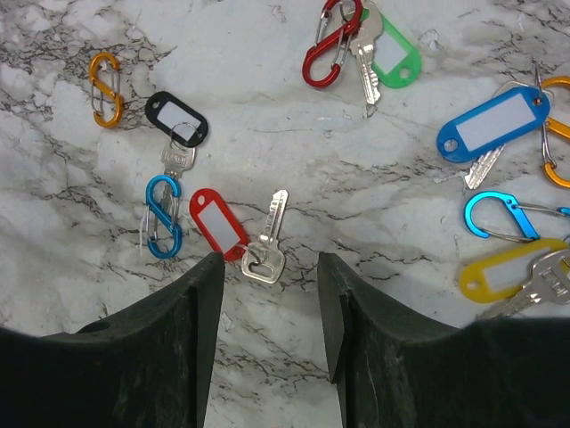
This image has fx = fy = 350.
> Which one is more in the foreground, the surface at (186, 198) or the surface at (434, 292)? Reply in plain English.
In this photo, of the surface at (186, 198) and the surface at (434, 292), the one closer to the camera is the surface at (434, 292).
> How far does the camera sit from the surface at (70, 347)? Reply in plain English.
The camera is separated from the surface at (70, 347) by 0.043 meters.
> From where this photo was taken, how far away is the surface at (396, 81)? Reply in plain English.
The distance from the camera to the surface at (396, 81) is 0.181 meters.
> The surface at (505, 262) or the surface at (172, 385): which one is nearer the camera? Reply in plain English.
Comparing how far the surface at (505, 262) and the surface at (172, 385) are from the camera, the nearer is the surface at (172, 385).
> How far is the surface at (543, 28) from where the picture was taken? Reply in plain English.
From where the picture was taken, the surface at (543, 28) is about 0.162 meters away.
